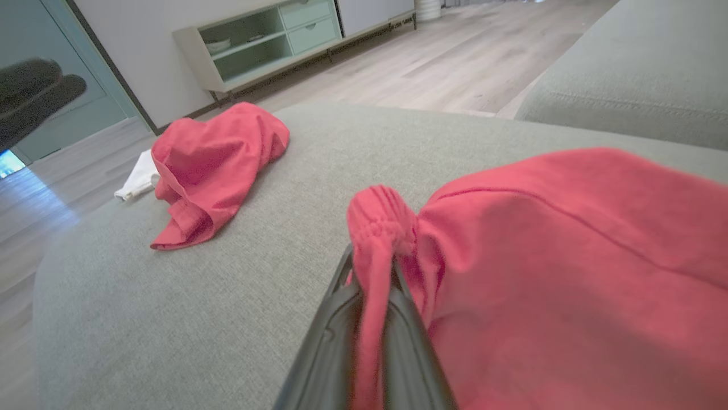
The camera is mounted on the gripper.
Q1. Tell me the distance between the camera and the spot at pixel (212, 238).
A1. 23.4 centimeters.

Q2. Guess how far the spot at pixel (548, 16) is from the lens.
A2. 209.6 centimeters.

Q3. Report the depth value at the spot at pixel (55, 288).
A3. 26.3 centimeters.

Q4. Please determine how far apart the spot at pixel (73, 209) and the spot at pixel (548, 16) are.
A4. 332.9 centimeters.

Q5. Next, the distance between the spot at pixel (212, 238) and the spot at pixel (55, 288).
A5. 18.8 centimeters.

Q6. the depth at the spot at pixel (179, 368)?
A6. 15.9 centimeters.

